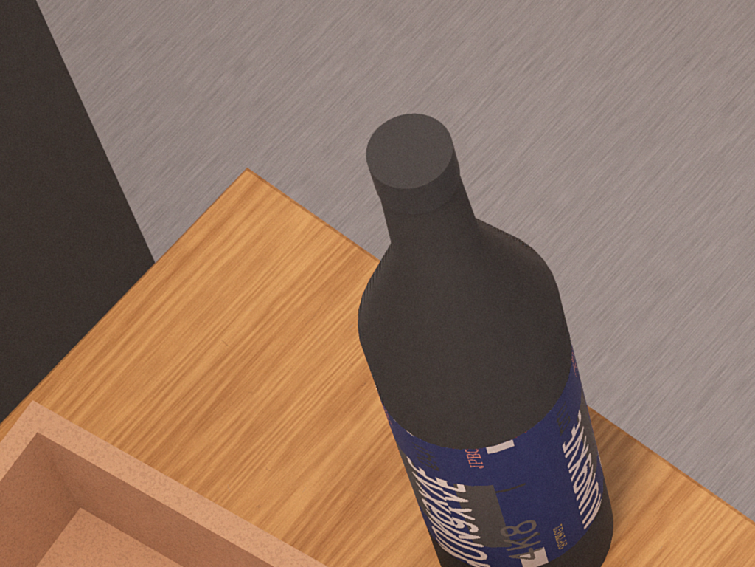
What's the depth to the bottle at [477, 370], in meters? A rough figure will do.
=> That's 1.2 meters.
Distance of pixel [523, 438] from the lens, in meters? A rough figure will do.
=> Looks like 1.2 meters.
what depth is pixel [11, 491] at
I need it in meters. A rough figure will do.
=> Its depth is about 1.3 meters.
